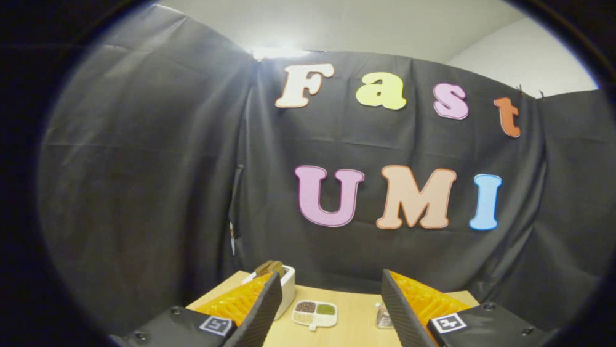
<question>distance camera the surface at (x=216, y=171)
Measure in cm. Number only.</question>
<answer>84.5</answer>
<question>What's the camera's distance to the pale wooden table at (x=332, y=342) in cm? Number only.</question>
<answer>37.7</answer>
